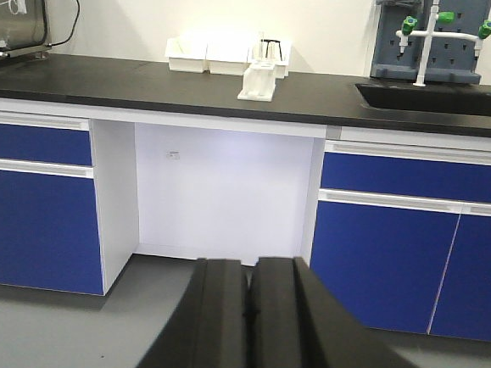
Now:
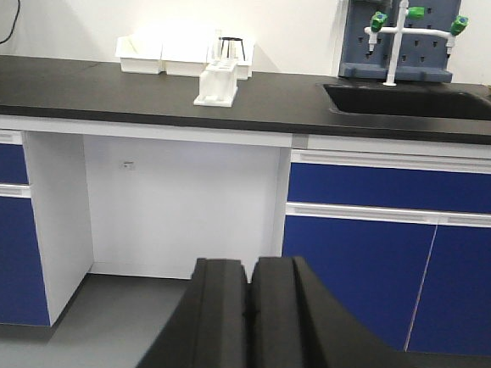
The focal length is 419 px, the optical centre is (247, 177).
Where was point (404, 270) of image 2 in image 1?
[428, 255]
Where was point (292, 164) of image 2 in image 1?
[325, 154]
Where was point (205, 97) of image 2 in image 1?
[248, 92]
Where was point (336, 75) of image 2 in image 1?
[368, 76]
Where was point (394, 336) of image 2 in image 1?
[417, 318]
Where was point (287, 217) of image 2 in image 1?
[319, 202]
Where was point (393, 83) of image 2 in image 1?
[423, 84]
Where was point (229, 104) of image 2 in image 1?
[269, 99]
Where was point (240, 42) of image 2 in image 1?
[278, 44]
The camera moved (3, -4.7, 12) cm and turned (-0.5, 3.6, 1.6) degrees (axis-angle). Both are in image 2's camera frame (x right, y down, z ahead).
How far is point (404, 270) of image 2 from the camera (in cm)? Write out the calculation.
In image 1: (428, 255)
Lens distortion: small
Without the rotation = (428, 255) rotated by (0.5, -3.6, -1.6) degrees = (399, 245)
Shift in y = 245 - 270 = -25 px
Pixels from centre = 245 - 177 = 68 px
Depth = (focal length × move down - pixels from centre × move ahead) / shift = (419 × (-4.7) - 68 × 12) / (-25) = (-1969.3 - 816) / (-25) = -2785.3 / (-25) = 111.4 cm
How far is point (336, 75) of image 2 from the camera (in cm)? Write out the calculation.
In image 1: (368, 76)
Lens distortion: small
Without the rotation = (368, 76) rotated by (0.5, -3.6, -1.6) degrees = (337, 71)
Shift in y = 71 - 75 = -4 px, too small to triangulate
Depth ≈ 165.0 cm
